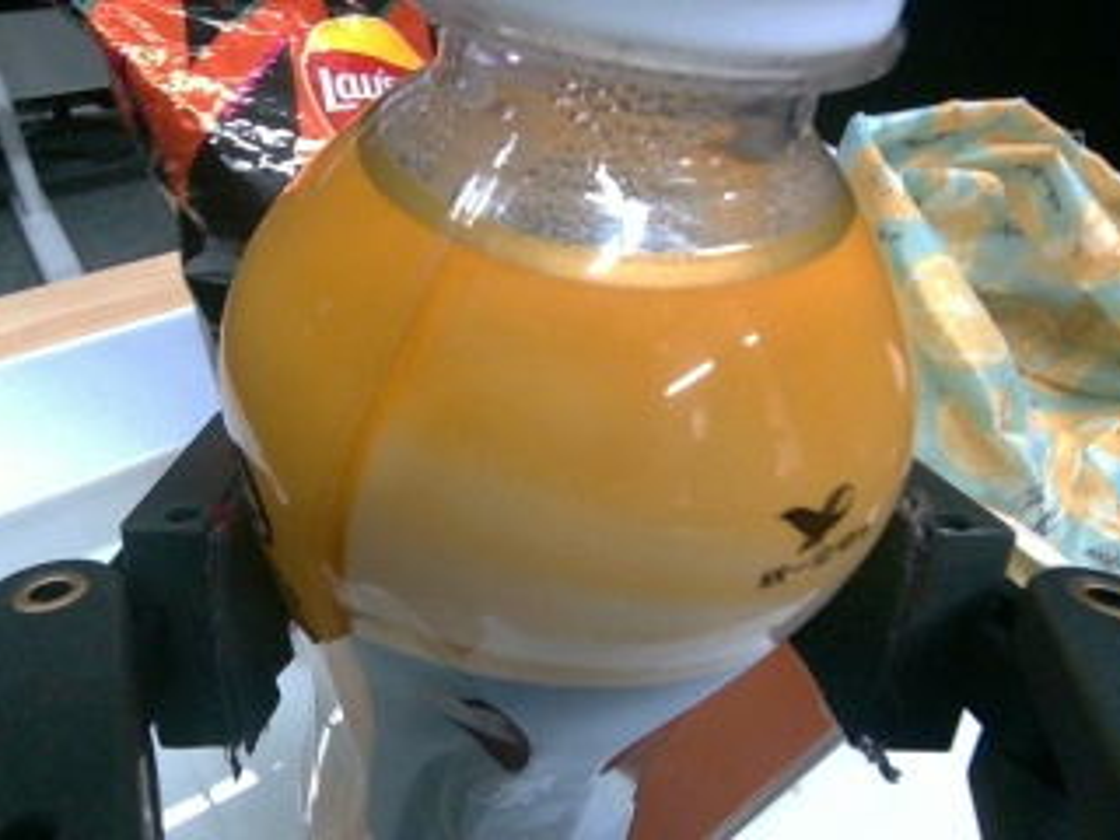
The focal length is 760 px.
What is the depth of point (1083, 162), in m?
0.367
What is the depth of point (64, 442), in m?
0.314
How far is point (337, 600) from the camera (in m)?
0.068
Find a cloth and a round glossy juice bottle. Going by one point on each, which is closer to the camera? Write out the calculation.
Cloth: at (1044, 253), depth ≈ 37.5 cm
Round glossy juice bottle: at (568, 365), depth ≈ 5.7 cm
Depths: 5.7 < 37.5
Closer to the camera: round glossy juice bottle
